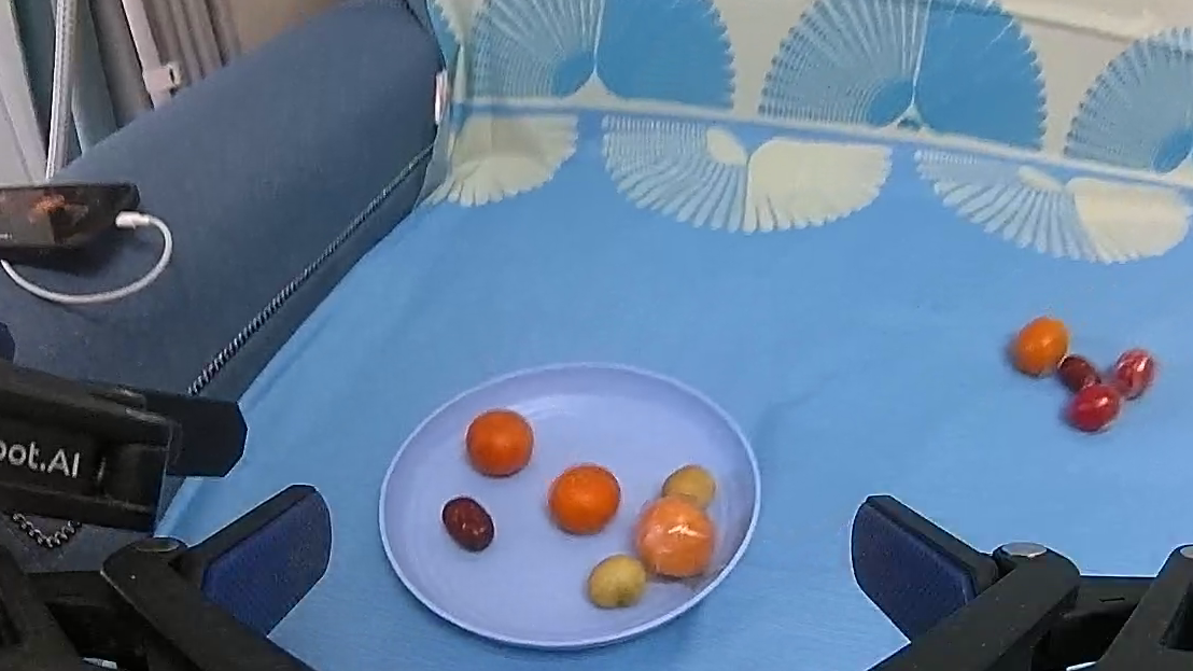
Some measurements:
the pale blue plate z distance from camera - 471 millimeters
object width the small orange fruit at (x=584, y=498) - 38 millimeters
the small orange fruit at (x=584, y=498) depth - 406 millimeters
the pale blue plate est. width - 199 millimeters
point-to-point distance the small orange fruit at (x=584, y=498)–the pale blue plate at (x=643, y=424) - 78 millimeters
